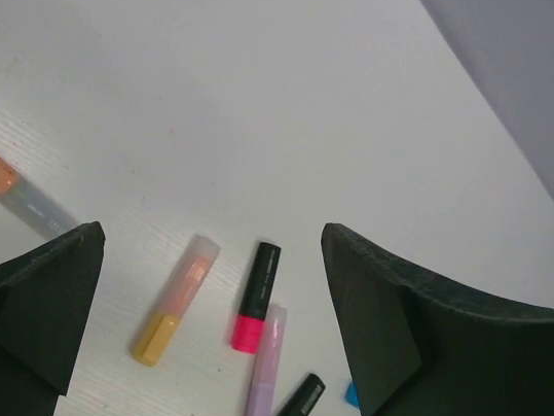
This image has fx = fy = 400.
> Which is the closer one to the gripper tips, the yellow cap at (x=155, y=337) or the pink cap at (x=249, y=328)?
The yellow cap.
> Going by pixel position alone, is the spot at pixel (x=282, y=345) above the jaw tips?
No.
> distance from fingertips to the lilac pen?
29.6 cm.
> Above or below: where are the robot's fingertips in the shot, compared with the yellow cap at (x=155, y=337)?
Above.
